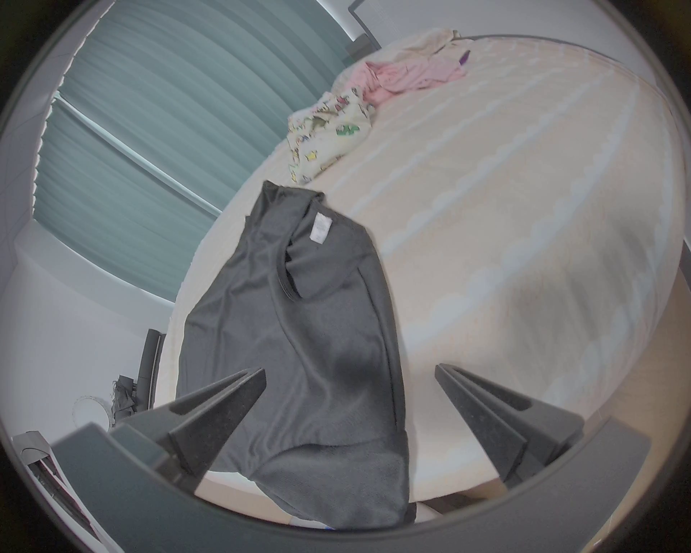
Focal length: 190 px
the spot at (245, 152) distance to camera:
121.5 centimetres
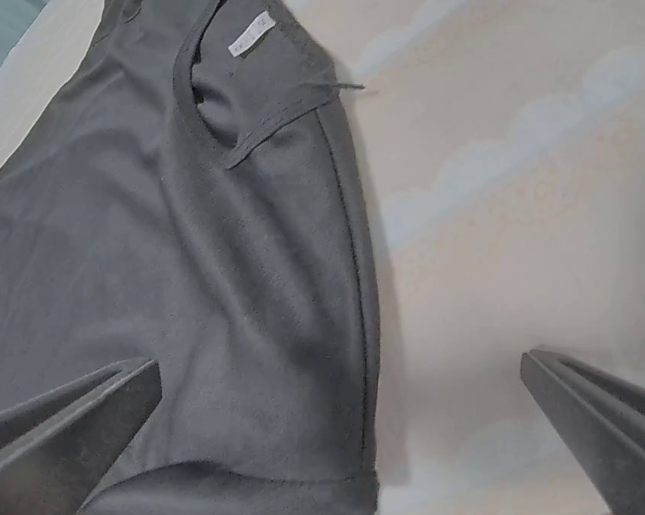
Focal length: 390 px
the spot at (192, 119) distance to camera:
21.0 centimetres
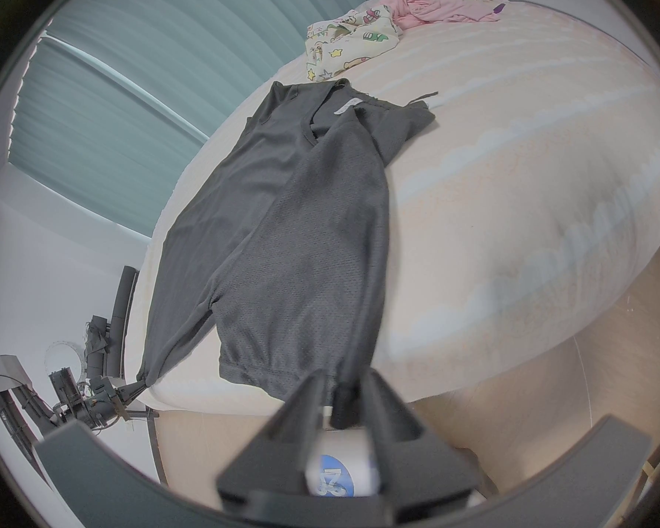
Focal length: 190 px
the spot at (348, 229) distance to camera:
14.0 centimetres
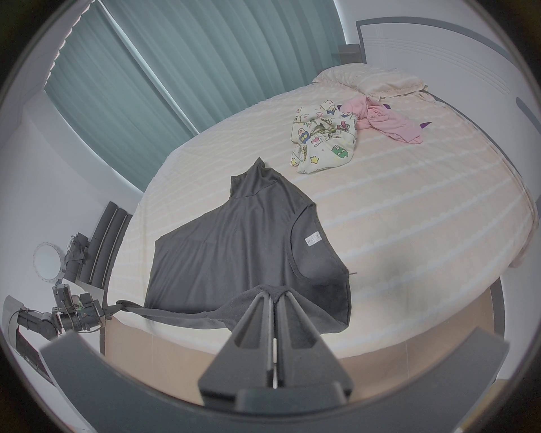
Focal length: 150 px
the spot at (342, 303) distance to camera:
21.2 centimetres
